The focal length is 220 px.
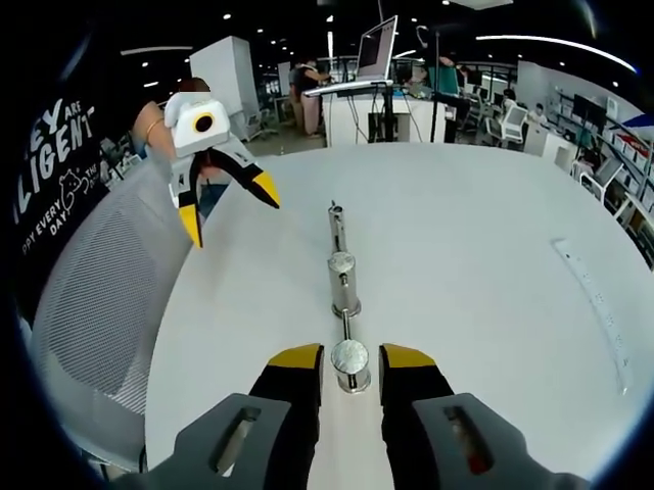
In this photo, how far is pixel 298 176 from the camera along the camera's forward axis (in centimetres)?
41.7

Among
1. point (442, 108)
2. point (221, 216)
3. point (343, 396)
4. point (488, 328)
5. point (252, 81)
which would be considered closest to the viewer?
point (343, 396)

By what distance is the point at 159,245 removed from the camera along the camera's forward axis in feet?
0.849

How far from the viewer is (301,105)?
302.9 cm

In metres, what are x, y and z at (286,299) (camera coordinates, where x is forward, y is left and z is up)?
(0.209, 0.054, -0.049)

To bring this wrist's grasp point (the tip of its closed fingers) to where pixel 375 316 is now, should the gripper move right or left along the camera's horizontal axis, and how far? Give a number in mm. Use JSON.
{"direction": "right", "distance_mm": 28}

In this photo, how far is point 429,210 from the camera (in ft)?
0.972

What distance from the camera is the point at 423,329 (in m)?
0.173

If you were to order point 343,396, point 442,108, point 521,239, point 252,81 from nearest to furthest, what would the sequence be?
point 343,396 < point 521,239 < point 442,108 < point 252,81

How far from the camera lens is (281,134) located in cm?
382.7

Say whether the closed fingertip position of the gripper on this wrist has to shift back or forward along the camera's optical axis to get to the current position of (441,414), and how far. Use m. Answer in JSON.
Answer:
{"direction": "back", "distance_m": 0.080}

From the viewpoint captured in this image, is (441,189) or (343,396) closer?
(343,396)

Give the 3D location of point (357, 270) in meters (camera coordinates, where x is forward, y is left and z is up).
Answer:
(0.229, -0.018, -0.021)

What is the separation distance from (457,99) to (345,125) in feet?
3.365

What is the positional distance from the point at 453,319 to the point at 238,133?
4228 mm

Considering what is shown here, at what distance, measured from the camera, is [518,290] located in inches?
7.15

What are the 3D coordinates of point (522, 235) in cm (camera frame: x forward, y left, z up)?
(24.2, -27.7, 2.3)

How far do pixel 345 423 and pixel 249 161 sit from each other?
288mm

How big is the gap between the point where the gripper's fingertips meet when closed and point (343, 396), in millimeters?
52

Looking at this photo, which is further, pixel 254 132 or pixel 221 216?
pixel 254 132

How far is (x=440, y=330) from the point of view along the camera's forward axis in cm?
16.9

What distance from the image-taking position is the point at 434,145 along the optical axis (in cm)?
52.1

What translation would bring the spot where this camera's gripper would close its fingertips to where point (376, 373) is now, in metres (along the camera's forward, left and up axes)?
(0.025, -0.025, -0.035)

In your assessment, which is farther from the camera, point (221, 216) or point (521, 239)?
point (221, 216)

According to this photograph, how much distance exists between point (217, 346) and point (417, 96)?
243.2cm

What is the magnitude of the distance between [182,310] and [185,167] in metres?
0.174

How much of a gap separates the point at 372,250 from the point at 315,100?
3637 millimetres
